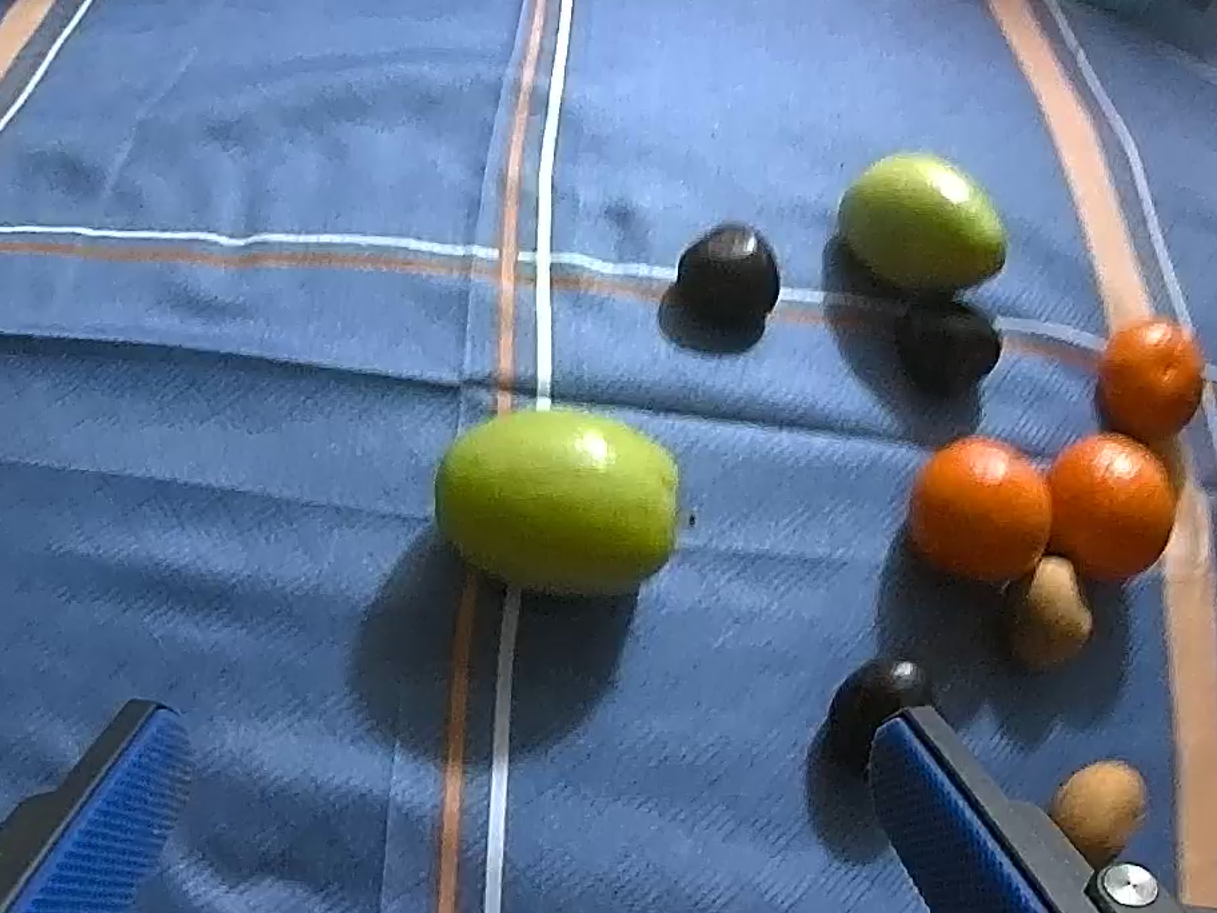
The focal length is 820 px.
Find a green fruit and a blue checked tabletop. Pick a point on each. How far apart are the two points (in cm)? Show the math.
Green fruit: pixel (555, 499), depth ≈ 15.8 cm
Blue checked tabletop: pixel (107, 326), depth ≈ 20.4 cm
Gap across the image ≈ 13.0 cm
Depth gap = 20.4 - 15.8 = 4.6 cm
Distance = √(gap across the image² + depth gap²) = √(13.0² + 4.6²) = 13.8 cm
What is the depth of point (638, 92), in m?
0.246
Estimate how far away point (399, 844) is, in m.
0.158
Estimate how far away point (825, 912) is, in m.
0.154
